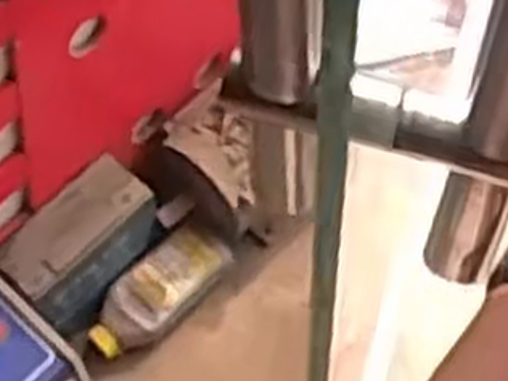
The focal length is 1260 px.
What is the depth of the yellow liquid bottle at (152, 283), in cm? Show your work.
Edge pixels: (97, 354), (215, 235)
True size ~ 20.3 cm
Apparent size = sqrt((215 - 97)**2 + (354 - 235)**2) = 168 px
Distance from the camera = focal length * true size / apparent size = 1260 * 20.3 / 168 = 152.2 cm
